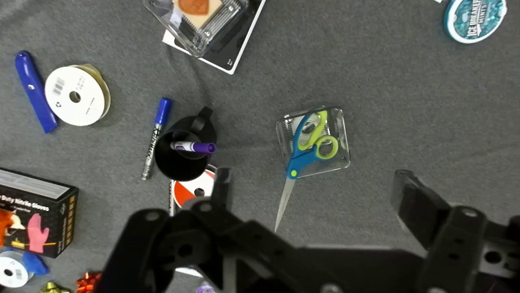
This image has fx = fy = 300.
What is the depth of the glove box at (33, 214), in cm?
55.1
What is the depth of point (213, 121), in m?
0.522
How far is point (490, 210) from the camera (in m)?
0.578
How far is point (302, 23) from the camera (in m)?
0.466
